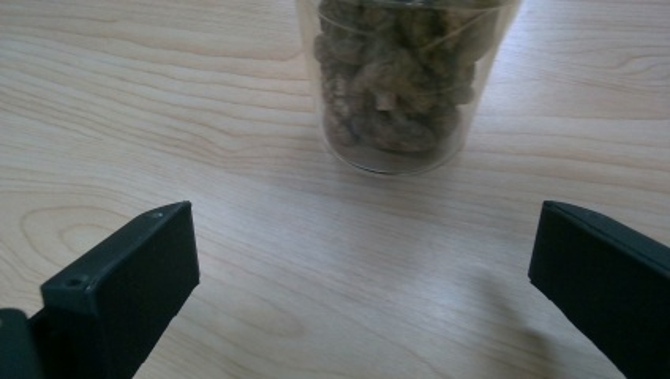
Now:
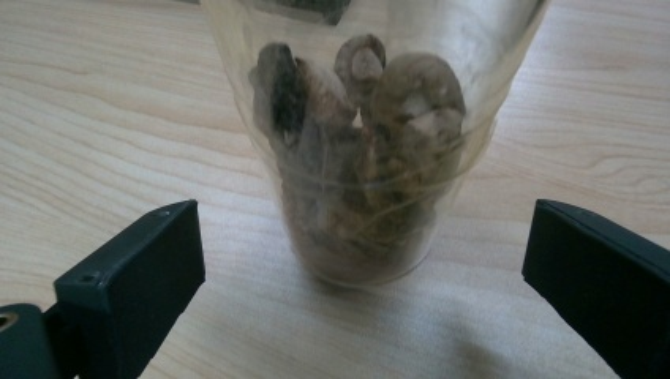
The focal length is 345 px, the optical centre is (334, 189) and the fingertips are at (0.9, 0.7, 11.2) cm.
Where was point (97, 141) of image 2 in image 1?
[131, 75]
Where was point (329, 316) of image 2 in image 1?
[370, 203]
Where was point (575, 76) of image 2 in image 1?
out of view
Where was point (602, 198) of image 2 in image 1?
[632, 91]
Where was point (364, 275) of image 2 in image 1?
[401, 167]
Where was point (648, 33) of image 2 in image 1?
out of view
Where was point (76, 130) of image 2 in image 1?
[110, 68]
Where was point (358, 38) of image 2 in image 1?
out of view
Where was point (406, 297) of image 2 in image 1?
[445, 184]
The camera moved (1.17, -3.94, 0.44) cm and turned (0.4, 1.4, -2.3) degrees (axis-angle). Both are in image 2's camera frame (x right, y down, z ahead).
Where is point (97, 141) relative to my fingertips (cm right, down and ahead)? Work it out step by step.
In image 1: (131, 75)
Lens distortion: small
Corrected for the turn = (131, 75) rotated by (-0.4, -1.4, 2.3) degrees = (125, 68)
Shift in y = 68 − 141 = -73 px
Pixels from centre = 68 − 189 = -121 px
Depth = (focal length × move down − pixels from centre × move ahead) ÷ shift = (345 × (-3.94) − (-121) × 0.44) ÷ (-73) = (-1359.3 − (-53.24)) ÷ (-73) = -1306.06 ÷ (-73) = 17.9 cm
Right of the camera ≈ -12.5 cm
Down from the camera ≈ -2.5 cm
Offset = (right, down, depth) − fingertips = (-12.5, -2.5, 17.9) − (0.9, 0.7, 11.2) = (-13.4, -3.2, 6.7) cm
Between the fingers? no
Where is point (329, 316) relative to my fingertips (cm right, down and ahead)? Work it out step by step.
In image 1: (370, 203)
Lens distortion: small
Corrected for the turn = (370, 203) rotated by (-0.4, -1.4, 2.3) degrees = (361, 207)
Shift in y = 207 − 316 = -109 px
Pixels from centre = 207 − 189 = 18 px
Depth = (focal length × move down − pixels from centre × move ahead) ÷ shift = (345 × (-3.94) − 18 × 0.44) ÷ (-109) = (-1359.3 − 7.92) ÷ (-109) = -1367.22 ÷ (-109) = 12.5 cm
Right of the camera = (x − centre x) × depth ÷ focal length = (329 − 334) × 12.5 ÷ 345 = -0.2 cm
Down from the camera = (y − centre y) × depth ÷ focal length = (316 − 189) × 12.5 ÷ 345 = 4.6 cm
Offset = (right, down, depth) − fingertips = (-0.2, 4.6, 12.5) − (0.9, 0.7, 11.2) = (-1.1, 3.9, 1.3) cm
Between the fingers? no
